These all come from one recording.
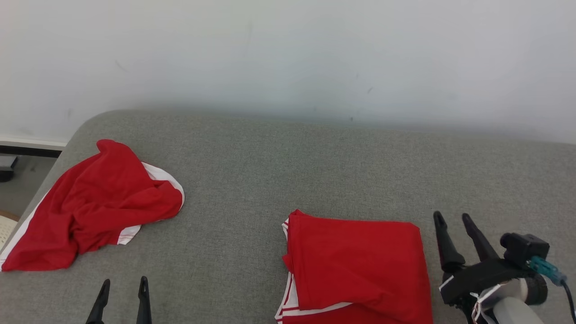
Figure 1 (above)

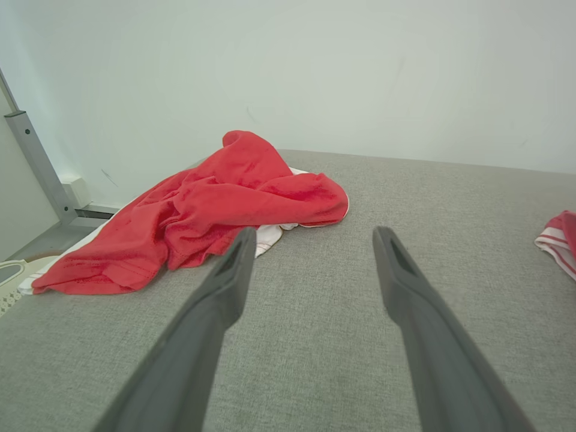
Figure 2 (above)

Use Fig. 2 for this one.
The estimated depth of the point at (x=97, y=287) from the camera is 259 millimeters.
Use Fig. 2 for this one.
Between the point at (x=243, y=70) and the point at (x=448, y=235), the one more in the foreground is the point at (x=448, y=235).
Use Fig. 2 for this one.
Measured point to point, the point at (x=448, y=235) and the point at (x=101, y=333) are 309 millimeters apart.
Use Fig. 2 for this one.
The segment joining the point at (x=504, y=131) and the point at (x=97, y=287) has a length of 697 millimeters.
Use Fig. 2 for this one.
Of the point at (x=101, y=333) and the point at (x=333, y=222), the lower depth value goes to the point at (x=101, y=333).
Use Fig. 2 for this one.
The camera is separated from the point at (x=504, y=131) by 540 millimeters.
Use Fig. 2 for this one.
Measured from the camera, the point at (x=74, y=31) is 671 millimeters away.
